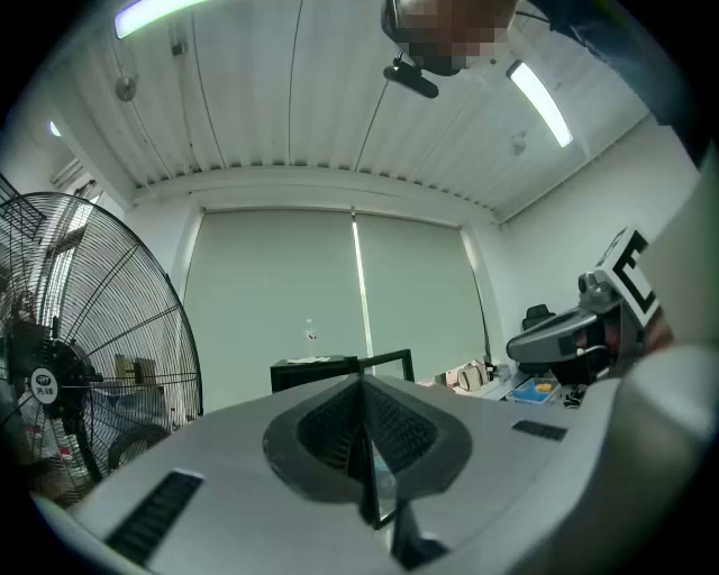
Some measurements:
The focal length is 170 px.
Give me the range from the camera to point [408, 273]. Approximately 188 centimetres.
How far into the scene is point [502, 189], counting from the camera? Approximately 196 centimetres.
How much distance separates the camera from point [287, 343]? Approximately 135 centimetres.
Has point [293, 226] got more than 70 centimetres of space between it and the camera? Yes.
